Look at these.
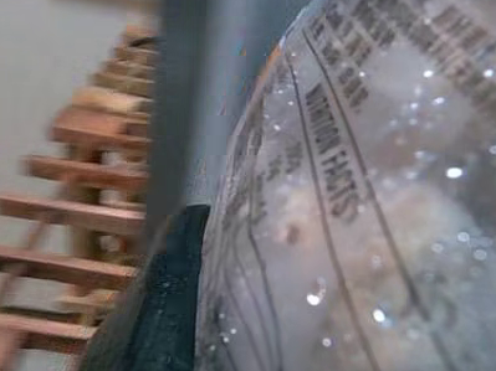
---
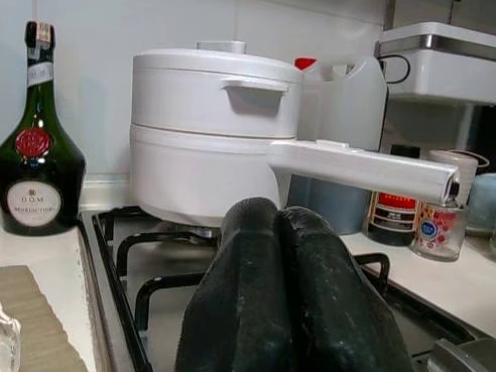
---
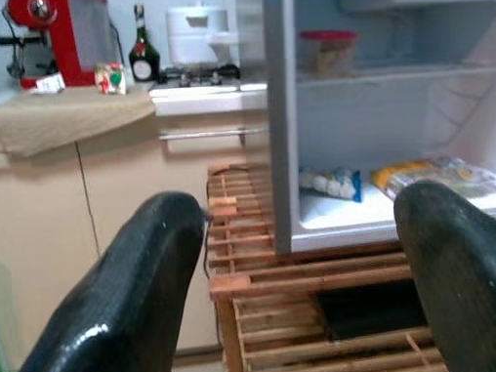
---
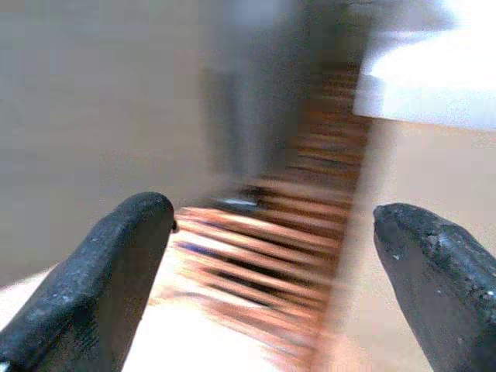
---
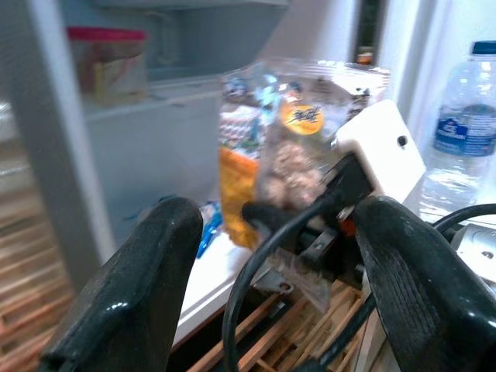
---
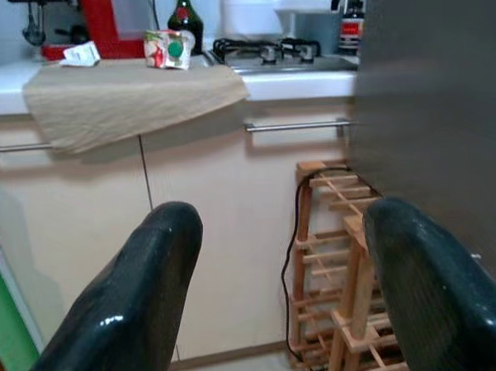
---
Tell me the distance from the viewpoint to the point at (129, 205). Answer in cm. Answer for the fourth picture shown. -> 8
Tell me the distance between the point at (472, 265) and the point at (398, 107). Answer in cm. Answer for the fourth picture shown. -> 23
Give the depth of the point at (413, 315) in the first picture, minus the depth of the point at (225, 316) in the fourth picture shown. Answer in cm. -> -83
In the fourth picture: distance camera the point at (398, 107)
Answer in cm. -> 27
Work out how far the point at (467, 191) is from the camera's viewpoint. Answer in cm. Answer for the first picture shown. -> 6
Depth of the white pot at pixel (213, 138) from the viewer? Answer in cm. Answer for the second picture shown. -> 38
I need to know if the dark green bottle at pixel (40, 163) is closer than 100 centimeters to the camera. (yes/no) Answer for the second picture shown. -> yes
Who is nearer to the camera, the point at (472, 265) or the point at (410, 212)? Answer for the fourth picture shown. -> point at (472, 265)
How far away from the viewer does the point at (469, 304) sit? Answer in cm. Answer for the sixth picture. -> 6
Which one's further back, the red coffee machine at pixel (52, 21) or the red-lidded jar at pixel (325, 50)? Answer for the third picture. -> red coffee machine
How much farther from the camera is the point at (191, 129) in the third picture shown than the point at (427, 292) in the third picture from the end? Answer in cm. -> 83
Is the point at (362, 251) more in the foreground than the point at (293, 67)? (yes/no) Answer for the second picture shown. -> no
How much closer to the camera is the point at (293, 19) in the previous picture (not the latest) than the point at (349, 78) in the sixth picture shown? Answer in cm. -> 16
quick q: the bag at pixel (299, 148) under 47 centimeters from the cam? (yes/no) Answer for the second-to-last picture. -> yes
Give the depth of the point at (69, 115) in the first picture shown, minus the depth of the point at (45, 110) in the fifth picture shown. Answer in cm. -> 22
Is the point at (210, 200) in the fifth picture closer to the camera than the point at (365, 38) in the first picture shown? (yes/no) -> no
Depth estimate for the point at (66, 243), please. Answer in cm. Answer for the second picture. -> 44
